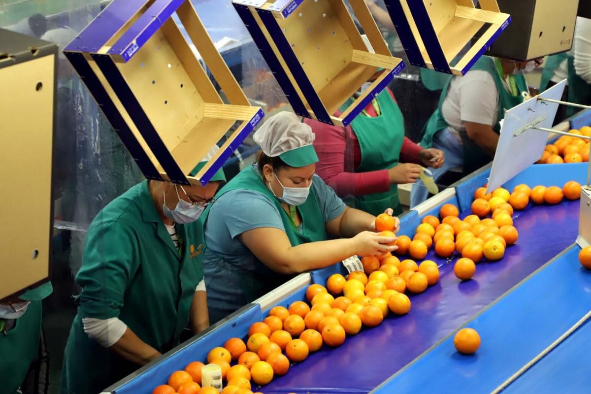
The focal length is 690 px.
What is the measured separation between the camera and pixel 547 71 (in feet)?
20.6

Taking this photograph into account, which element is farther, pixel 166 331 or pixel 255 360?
pixel 166 331

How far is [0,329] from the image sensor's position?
2.57 metres

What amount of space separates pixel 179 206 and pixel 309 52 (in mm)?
853

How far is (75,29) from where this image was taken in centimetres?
268

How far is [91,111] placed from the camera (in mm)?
2873

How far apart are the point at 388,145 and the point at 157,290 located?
197 cm

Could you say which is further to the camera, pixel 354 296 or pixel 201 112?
pixel 354 296

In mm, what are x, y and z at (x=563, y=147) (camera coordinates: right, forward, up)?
(1717, 4426, 314)

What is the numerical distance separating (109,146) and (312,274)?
1.09m

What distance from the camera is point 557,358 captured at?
240cm

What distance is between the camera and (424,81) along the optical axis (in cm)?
589

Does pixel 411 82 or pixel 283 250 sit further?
pixel 411 82

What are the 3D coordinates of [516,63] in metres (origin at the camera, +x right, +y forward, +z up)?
(1.48, 4.62, 0.89)

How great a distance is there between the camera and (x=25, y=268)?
179 centimetres

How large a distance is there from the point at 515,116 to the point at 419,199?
2.00 meters

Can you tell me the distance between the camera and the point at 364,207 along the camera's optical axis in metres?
4.57

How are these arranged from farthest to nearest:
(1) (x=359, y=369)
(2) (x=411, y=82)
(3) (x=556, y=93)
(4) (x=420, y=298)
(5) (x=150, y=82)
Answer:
(2) (x=411, y=82), (3) (x=556, y=93), (4) (x=420, y=298), (1) (x=359, y=369), (5) (x=150, y=82)

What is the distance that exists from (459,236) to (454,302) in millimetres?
576

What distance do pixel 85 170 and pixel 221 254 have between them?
918 mm

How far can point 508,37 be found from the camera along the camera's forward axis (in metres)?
4.20

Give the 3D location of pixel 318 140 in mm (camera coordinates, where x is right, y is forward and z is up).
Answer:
(134, 4055, 331)

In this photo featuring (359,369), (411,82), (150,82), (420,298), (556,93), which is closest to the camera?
(150,82)
